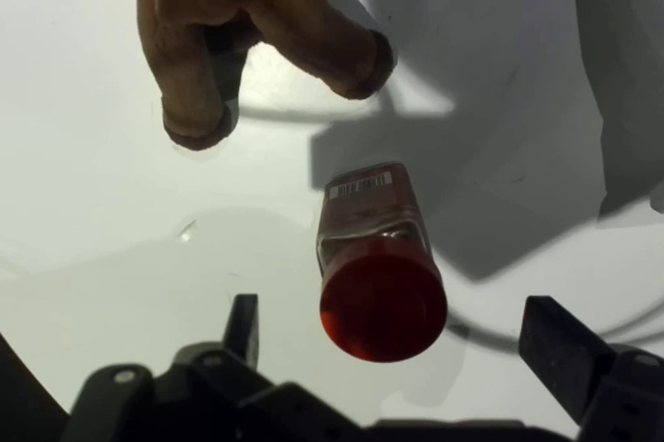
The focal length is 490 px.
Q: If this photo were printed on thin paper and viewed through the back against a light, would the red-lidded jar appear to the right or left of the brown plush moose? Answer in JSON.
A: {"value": "left"}
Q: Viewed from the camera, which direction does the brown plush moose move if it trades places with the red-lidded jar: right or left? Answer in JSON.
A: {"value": "right"}
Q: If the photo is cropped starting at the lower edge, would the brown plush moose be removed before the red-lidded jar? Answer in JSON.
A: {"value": "no"}
